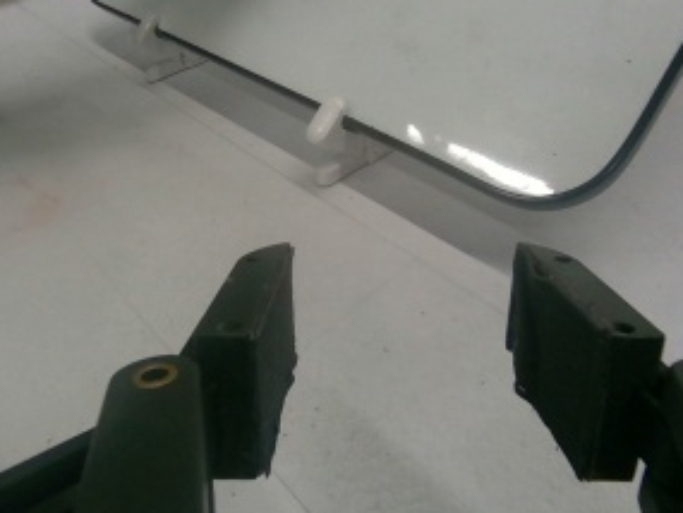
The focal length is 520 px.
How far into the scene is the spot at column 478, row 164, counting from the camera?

approximately 19.1 cm

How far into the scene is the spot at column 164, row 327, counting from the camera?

approximately 19.6 cm

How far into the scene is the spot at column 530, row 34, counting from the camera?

approximately 18.8 cm

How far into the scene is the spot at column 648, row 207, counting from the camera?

approximately 21.5 cm

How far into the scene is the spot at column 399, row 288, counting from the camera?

approximately 19.7 cm

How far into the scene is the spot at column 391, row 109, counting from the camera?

approximately 21.6 cm

